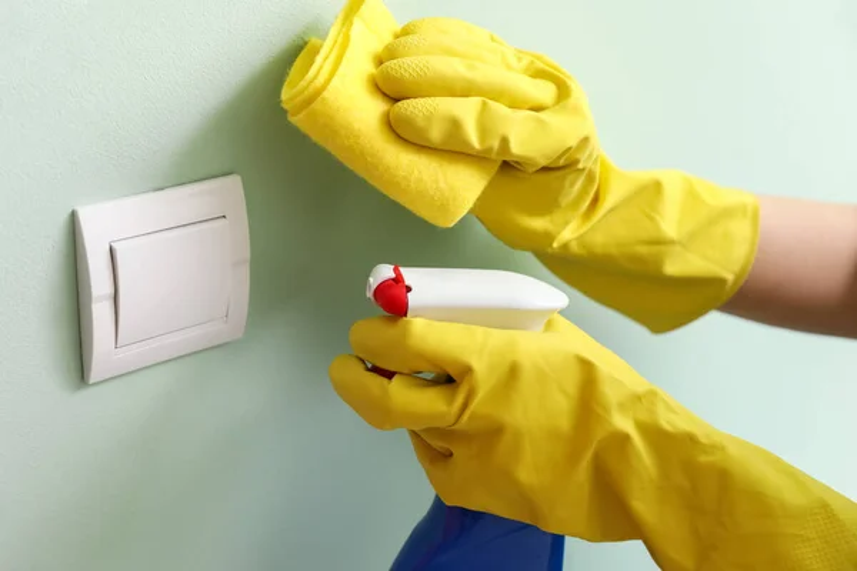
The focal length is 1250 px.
**the depth at the light switch plate? Give it in centimetres. Round it. Just the number.**
54

**Depth estimate for the yellow rubber glove seen at (x=567, y=176), please. Give it in centimetres. Round it. Just the number.**
59

**Can you tell if the point at (x=113, y=251) is more than 27 cm away from the camera? Reply YES or NO.**
YES

